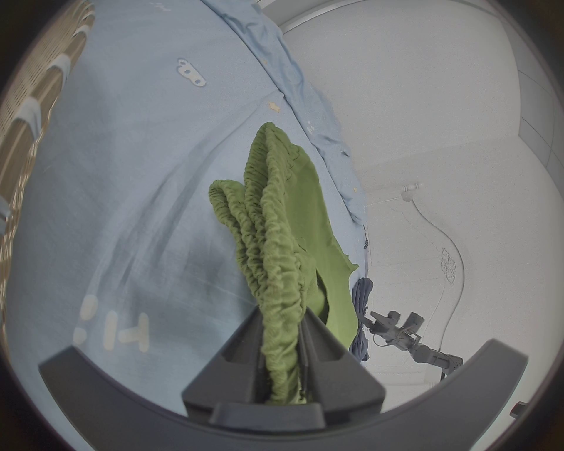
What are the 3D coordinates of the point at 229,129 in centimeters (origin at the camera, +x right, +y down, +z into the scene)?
(-6.4, -11.7, 16.1)

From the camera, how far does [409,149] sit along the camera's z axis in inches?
47.65

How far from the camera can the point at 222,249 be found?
0.431ft

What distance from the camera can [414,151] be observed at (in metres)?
1.20

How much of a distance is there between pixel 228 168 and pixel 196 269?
10.6cm

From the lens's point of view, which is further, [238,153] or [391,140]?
[391,140]

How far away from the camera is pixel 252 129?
0.20m

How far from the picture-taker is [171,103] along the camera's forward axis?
0.10 meters

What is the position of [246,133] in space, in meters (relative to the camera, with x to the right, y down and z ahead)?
(-0.048, -0.127, 0.187)

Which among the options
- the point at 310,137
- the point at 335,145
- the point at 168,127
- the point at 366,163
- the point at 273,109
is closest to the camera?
the point at 168,127

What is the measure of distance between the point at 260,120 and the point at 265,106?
60 millimetres

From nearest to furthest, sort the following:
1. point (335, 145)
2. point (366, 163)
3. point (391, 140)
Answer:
point (335, 145) → point (391, 140) → point (366, 163)

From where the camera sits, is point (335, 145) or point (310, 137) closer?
point (310, 137)

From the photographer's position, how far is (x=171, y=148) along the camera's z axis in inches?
3.99

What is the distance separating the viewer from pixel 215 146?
141 millimetres

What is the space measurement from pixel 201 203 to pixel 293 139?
29.1 centimetres

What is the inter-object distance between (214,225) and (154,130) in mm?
98

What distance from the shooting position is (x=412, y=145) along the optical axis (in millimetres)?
1163

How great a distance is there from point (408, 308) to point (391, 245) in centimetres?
43.2

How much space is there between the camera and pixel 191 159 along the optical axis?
11.7 cm

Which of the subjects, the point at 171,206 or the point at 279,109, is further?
the point at 279,109

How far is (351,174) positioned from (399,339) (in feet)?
2.15

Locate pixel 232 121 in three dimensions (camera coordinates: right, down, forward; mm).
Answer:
(-63, -134, 167)
